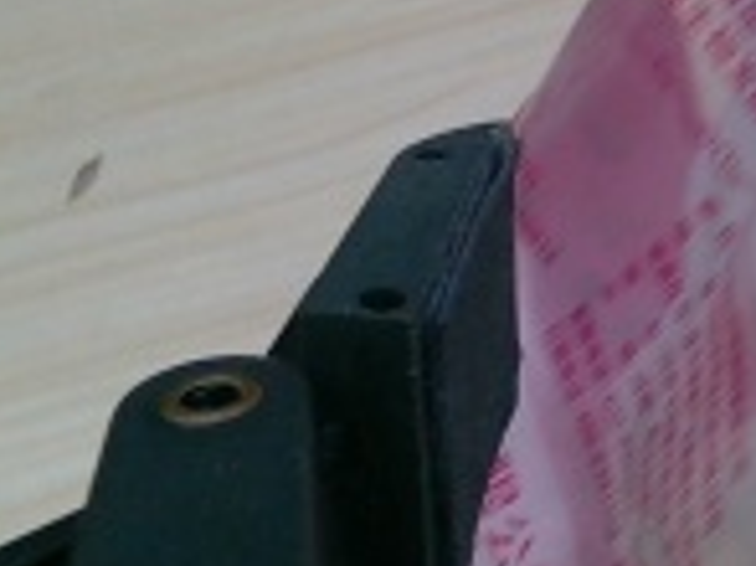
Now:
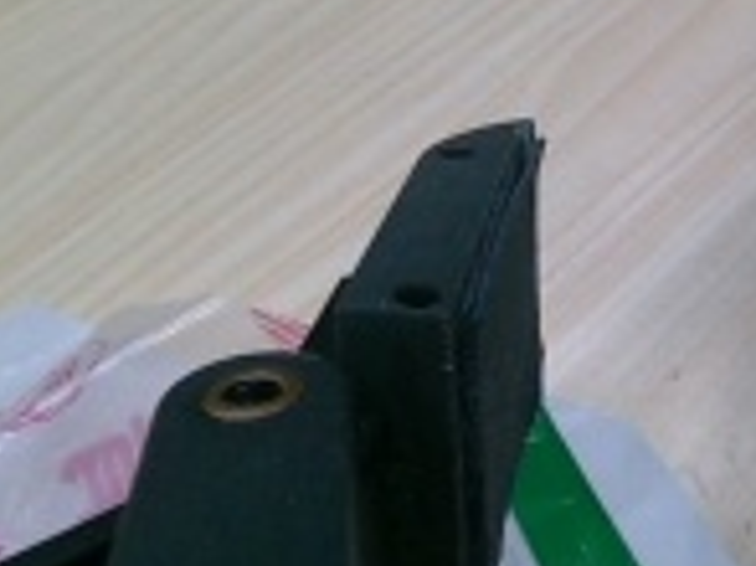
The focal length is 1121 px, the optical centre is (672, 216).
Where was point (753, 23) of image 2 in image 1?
out of view
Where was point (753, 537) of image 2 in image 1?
out of view
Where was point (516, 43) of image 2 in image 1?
out of view
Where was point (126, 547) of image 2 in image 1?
on the gripper
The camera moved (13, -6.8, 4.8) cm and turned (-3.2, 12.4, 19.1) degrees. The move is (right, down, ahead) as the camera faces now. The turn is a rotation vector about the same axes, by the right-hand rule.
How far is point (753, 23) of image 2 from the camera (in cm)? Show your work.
Same point in image 1: out of view, so can't triangulate
Depth by eye ~ 29.0 cm
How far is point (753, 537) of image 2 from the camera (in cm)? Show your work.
Same point in image 1: out of view, so can't triangulate
Depth by eye ~ 19.9 cm
